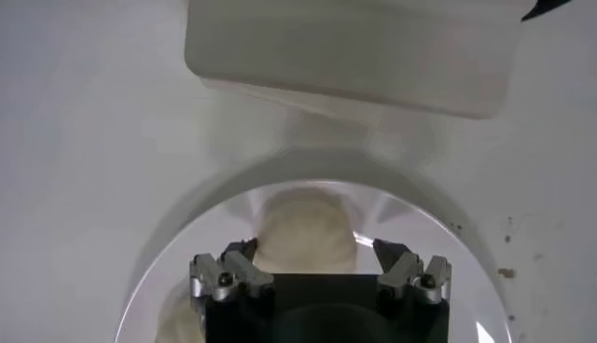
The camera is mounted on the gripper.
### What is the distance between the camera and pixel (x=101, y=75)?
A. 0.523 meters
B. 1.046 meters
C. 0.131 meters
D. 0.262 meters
D

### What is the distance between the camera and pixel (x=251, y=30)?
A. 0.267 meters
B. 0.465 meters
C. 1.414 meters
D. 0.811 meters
A

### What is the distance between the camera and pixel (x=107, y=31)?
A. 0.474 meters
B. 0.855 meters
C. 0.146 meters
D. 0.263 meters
D

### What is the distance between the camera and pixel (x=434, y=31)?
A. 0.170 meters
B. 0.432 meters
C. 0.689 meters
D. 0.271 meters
D

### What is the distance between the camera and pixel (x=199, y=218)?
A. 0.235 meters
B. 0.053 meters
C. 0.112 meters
A

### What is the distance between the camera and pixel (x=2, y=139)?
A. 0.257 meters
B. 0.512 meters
A

